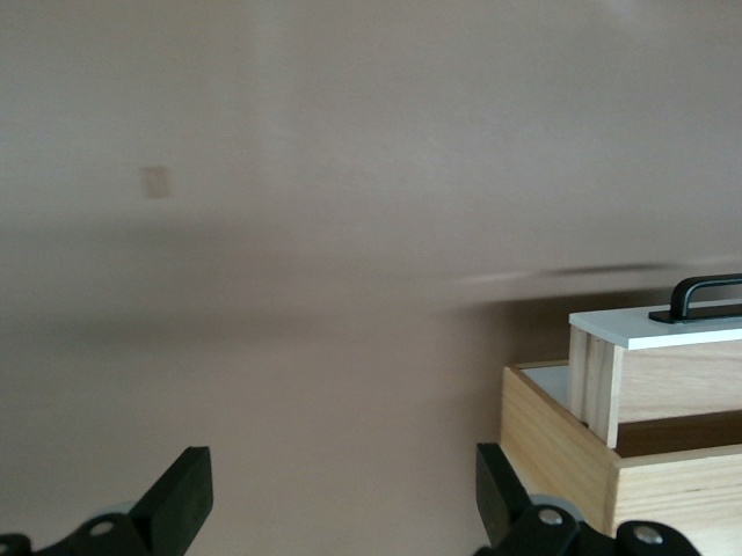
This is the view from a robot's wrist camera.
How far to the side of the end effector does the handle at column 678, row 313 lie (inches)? It comes to 10.5 in right.
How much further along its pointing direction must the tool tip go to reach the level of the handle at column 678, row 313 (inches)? I'd say 8.5 in.
